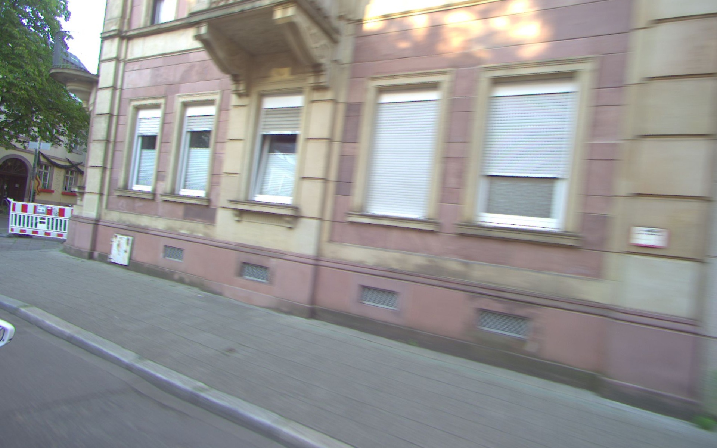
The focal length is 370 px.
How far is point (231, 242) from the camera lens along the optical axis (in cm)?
653

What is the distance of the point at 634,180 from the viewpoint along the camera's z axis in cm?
401

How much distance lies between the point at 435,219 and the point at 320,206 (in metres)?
1.80

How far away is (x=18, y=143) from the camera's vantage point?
78.9ft

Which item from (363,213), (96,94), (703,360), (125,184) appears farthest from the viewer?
(96,94)

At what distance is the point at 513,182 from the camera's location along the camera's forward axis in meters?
4.79

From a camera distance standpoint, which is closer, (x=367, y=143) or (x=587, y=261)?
(x=587, y=261)

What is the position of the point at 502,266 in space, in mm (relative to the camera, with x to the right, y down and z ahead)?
(1800, 387, 4659)

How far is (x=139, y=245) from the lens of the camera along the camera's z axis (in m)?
7.80

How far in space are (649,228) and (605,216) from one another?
428 mm

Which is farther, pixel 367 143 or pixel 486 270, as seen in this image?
pixel 367 143

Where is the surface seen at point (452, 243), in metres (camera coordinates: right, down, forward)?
(1.23, 0.13, 4.95)

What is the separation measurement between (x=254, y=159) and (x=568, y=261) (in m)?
5.10

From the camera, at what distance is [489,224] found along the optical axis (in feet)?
16.2

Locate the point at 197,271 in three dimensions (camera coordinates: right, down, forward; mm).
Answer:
(-3065, 673, 6951)

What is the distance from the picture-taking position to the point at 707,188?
3647 mm

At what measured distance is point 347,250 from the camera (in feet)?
18.3

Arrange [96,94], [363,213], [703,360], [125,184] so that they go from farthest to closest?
[96,94] → [125,184] → [363,213] → [703,360]

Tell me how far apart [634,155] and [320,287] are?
428cm

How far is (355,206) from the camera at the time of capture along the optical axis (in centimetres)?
562

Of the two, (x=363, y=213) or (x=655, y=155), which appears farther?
(x=363, y=213)

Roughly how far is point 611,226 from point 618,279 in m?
0.56

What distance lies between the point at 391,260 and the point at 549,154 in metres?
2.43
